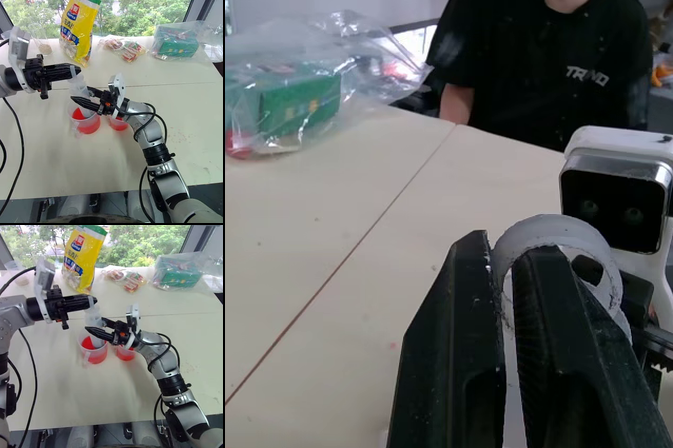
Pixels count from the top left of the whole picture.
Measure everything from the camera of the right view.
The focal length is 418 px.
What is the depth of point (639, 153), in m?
0.15
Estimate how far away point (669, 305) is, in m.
0.17
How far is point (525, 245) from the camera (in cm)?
9.4
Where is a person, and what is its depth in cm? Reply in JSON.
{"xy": [543, 43], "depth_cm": 86.2}
